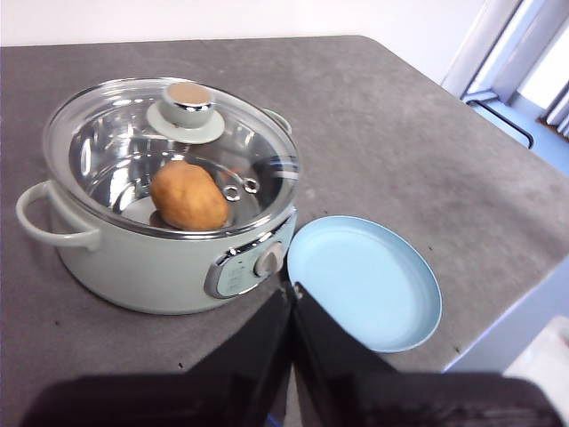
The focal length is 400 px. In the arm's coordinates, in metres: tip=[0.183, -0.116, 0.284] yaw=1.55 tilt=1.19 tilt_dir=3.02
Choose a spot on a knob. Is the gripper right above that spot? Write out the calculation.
Knob: pixel (188, 100)
Where the gripper would land: below the picture
Offset right in the picture ~ -0.073 m
Offset up in the picture ~ 0.249 m
Picture right, in the arm's axes = (cos(yaw), sin(yaw)) = (cos(1.55), sin(1.55)) = (0.021, 1.000)
Picture up, in the arm's axes = (-sin(yaw), cos(yaw)) = (-1.000, 0.021)
Move = offset right * picture right + offset up * picture up = -0.073 * (0.021, 1.000) + 0.249 * (-1.000, 0.021) = (-0.251, -0.068) m
Target = tip + move = (0.183, -0.116) + (-0.251, -0.068) = (-0.068, -0.184) m
Length of the move = sqrt((-0.251)**2 + (-0.068)**2) = 0.260 m
Lined up (within 0.02 m)? 0.260 >= 0.02, so no
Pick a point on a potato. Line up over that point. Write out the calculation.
Potato: pixel (188, 197)
Where the gripper would land: below the picture
Offset right in the picture ~ -0.064 m
Offset up in the picture ~ 0.224 m
Picture right, in the arm's axes = (cos(yaw), sin(yaw)) = (cos(1.55), sin(1.55)) = (0.021, 1.000)
Picture up, in the arm's axes = (-sin(yaw), cos(yaw)) = (-1.000, 0.021)
Move = offset right * picture right + offset up * picture up = -0.064 * (0.021, 1.000) + 0.224 * (-1.000, 0.021) = (-0.225, -0.059) m
Target = tip + move = (0.183, -0.116) + (-0.225, -0.059) = (-0.042, -0.175) m
Length of the move = sqrt((-0.225)**2 + (-0.059)**2) = 0.233 m
Already lined up (within 0.02 m)? 0.233 >= 0.02, so no
